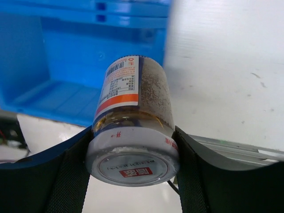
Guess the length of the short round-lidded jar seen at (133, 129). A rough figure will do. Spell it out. one hundred seven millimetres
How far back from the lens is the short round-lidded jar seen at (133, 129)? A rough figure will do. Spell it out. ninety-seven millimetres
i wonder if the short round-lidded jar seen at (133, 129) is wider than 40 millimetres yes
